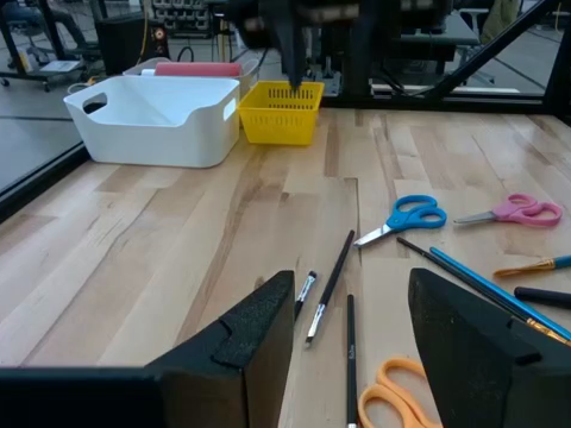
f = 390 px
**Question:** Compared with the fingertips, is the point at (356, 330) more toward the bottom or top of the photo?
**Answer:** Bottom.

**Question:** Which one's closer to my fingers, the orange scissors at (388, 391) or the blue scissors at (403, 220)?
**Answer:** The orange scissors.

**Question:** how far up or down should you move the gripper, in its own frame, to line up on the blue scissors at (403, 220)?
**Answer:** Down 0.080 m.

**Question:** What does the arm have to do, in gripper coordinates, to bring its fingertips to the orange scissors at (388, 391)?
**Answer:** Right 0.032 m; down 0.123 m; forward 0.086 m.

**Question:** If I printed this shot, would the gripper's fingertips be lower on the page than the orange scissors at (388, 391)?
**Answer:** No.

